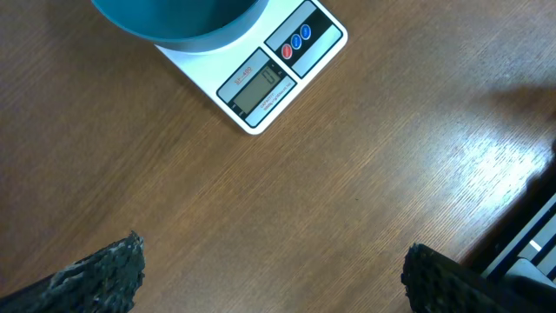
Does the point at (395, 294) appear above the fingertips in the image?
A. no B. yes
A
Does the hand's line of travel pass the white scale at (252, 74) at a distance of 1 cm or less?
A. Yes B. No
B
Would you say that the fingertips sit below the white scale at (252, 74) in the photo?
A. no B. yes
B
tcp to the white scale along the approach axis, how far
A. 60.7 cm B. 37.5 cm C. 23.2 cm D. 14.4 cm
C
